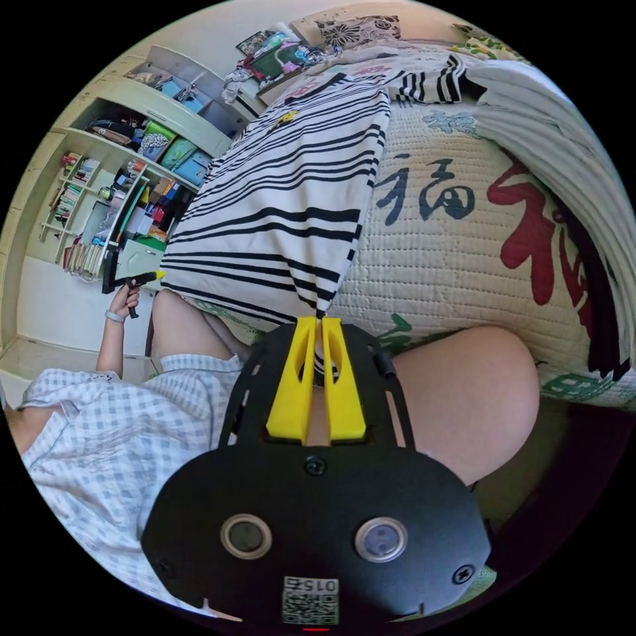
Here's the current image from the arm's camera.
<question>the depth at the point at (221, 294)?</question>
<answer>27.7 centimeters</answer>
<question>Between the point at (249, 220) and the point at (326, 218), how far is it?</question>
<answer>13.1 centimeters</answer>
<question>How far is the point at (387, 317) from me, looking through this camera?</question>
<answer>16.1 centimeters</answer>
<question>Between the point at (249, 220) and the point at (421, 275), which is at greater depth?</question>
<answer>The point at (249, 220)</answer>
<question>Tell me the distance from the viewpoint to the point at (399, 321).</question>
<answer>15.7 centimeters</answer>
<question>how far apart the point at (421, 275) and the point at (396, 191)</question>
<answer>8.4 centimeters</answer>
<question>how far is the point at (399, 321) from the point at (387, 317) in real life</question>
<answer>1.1 centimeters</answer>
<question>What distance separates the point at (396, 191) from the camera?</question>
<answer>13.8 centimeters</answer>
